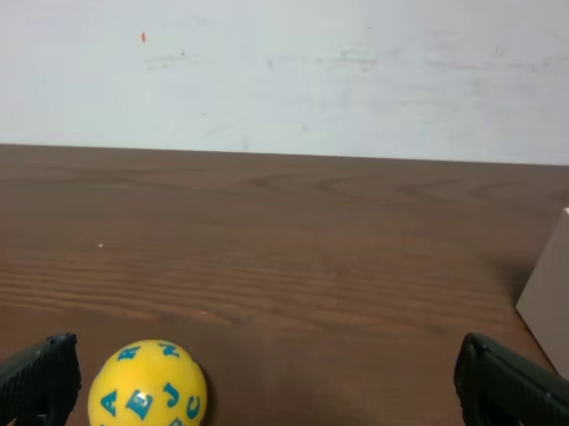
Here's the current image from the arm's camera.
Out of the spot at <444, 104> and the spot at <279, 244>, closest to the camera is the spot at <279, 244>.
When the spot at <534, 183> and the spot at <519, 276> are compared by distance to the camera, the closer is the spot at <519, 276>.
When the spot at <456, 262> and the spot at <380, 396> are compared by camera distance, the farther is the spot at <456, 262>.
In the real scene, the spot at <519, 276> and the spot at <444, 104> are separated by 282 mm, point to point.
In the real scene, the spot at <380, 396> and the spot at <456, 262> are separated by 187 mm, point to point.
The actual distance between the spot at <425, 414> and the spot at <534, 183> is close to 432 mm.
